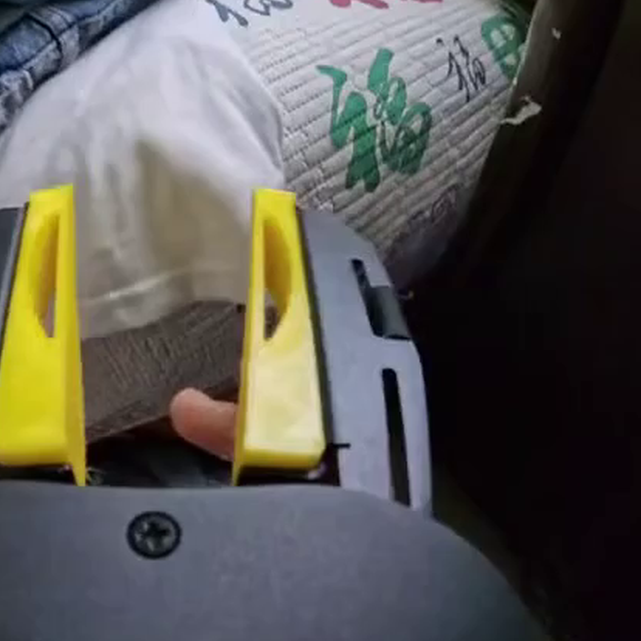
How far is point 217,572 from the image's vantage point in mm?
50

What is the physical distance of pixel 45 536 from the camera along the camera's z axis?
45mm

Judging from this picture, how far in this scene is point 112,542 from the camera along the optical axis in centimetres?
4.8

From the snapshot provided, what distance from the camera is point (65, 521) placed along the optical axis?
4.7cm
